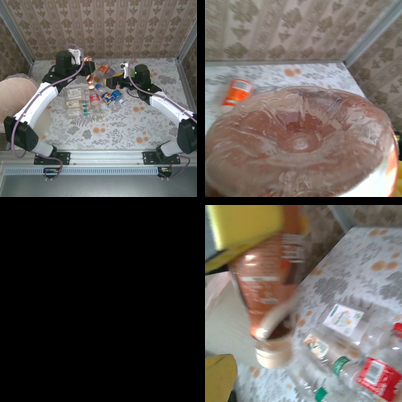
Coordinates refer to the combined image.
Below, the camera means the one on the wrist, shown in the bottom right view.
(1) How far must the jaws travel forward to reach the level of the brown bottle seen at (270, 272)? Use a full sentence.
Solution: Measured along the approach axis, the fingertips are short of the brown bottle seen at (270, 272) by 1.7 in.
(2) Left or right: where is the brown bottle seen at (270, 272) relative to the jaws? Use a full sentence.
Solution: To line up with the brown bottle seen at (270, 272), the gripper must shift left.
